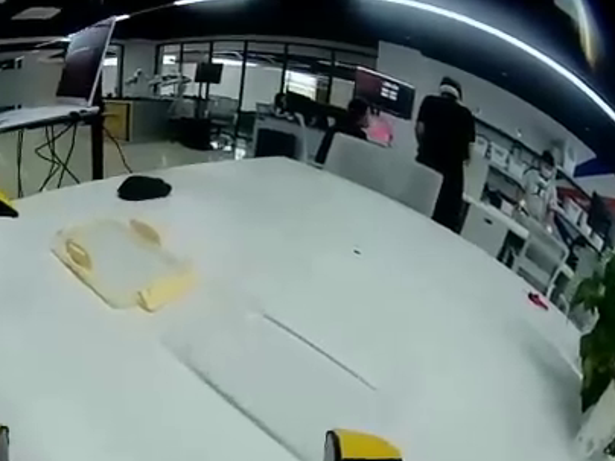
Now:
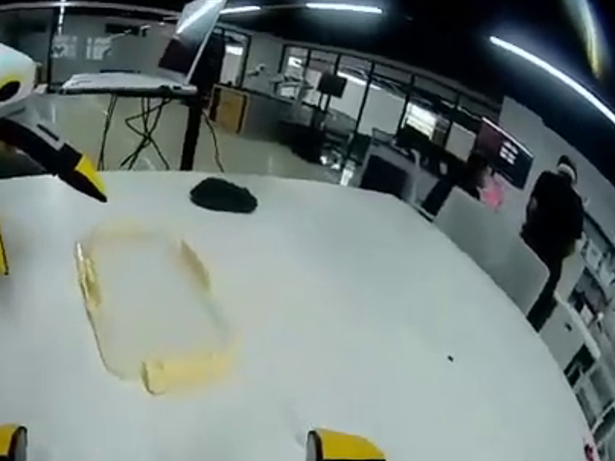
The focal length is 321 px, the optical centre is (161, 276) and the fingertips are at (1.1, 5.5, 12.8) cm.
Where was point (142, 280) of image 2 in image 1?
[111, 252]
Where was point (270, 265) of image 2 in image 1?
[198, 224]
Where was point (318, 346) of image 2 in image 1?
[253, 262]
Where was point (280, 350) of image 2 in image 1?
[226, 269]
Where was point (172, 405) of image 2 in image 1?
[166, 314]
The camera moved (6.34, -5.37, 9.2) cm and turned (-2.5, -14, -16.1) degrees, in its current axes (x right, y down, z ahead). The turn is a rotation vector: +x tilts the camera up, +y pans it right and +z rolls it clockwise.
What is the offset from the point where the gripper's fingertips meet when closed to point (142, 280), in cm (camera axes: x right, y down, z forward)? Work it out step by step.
Match in image 1: (111, 252)
Lens distortion: small
Corrected for the turn = (111, 252) rotated by (2.5, 14, 16.1) degrees = (199, 236)
Disparity in x = 199 - 142 = 57 px
Pixels from centre = 199 - 161 = 38 px
Depth = (focal length × move right - pixels from centre × move ahead) / disparity = (321 × 6.34 - 38 × 9.2) / 57 = (2035.14 - 349.6) / 57 = 1685.54 / 57 = 29.6 cm
Right of the camera = (x - centre x) × depth / focal length = (142 - 161) × 29.6 / 321 = -1.8 cm
Down from the camera = (y - centre y) × depth / focal length = (280 - 276) × 29.6 / 321 = 0.4 cm
Offset = (right, down, depth) - fingertips = (-1.8, 0.4, 29.6) - (1.1, 5.5, 12.8) = (-2.9, -5.1, 16.8) cm
Would closing now pinch that exact spot? no
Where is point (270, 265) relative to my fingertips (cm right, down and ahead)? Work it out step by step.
Match in image 1: (198, 224)
Lens distortion: small
Corrected for the turn = (198, 224) rotated by (2.5, 14, 16.1) degrees = (298, 230)
Disparity in y = 230 - 265 = -35 px
Pixels from centre = 230 - 276 = -46 px
Depth = (focal length × move down - pixels from centre × move ahead) / disparity = (321 × (-5.37) - (-46) × 9.2) / (-35) = (-1723.77 - (-423.2)) / (-35) = -1300.57 / (-35) = 37.2 cm
Right of the camera ≈ 13.1 cm
Down from the camera ≈ -1.3 cm
Offset = (right, down, depth) - fingertips = (13.1, -1.3, 37.2) - (1.1, 5.5, 12.8) = (12.0, -6.8, 24.4) cm
Would closing now pinch that exact spot? no
